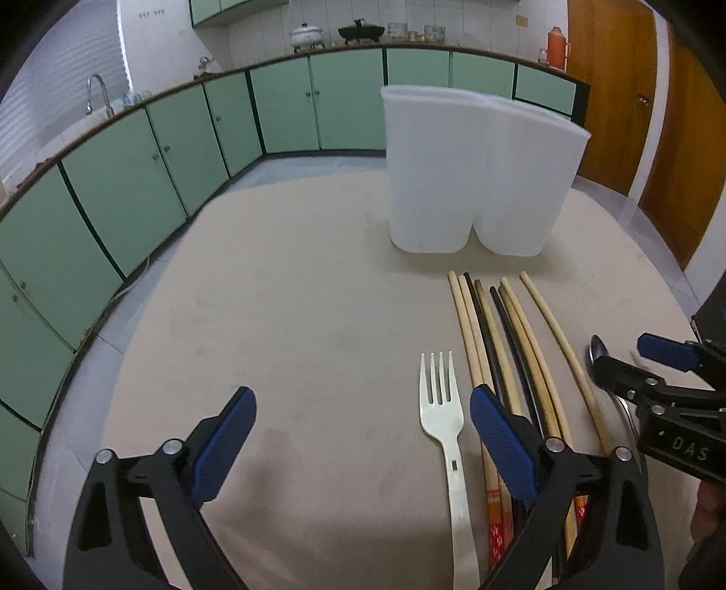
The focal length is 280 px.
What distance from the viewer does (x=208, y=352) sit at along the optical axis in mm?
167

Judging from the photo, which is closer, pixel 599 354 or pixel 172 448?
pixel 172 448

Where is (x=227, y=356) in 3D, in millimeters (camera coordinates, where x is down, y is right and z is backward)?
(31, -89, -165)

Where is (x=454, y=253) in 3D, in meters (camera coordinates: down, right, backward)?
(-0.044, 0.073, -0.212)

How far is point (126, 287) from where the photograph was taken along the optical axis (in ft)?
3.202

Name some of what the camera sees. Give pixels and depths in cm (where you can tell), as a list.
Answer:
- beige table (282,318): 18.1 cm
- white plastic fork (443,409): 13.5 cm
- metal spoon (598,347): 13.8 cm
- white two-compartment plastic holder (477,177): 16.2 cm
- sink tap (104,92)
- wooden door (613,91)

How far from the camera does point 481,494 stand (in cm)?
10.5

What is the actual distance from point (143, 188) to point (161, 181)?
110 mm

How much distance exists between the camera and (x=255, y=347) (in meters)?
0.168

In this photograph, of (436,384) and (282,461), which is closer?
(282,461)

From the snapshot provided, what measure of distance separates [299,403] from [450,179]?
6.51 inches

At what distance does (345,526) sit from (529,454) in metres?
0.090

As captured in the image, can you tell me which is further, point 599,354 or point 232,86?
point 232,86

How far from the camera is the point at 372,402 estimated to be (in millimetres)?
142

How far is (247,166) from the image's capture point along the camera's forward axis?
1.638 meters

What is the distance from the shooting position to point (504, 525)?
9.0 centimetres

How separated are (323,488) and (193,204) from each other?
62.87 inches

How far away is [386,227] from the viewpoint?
239mm
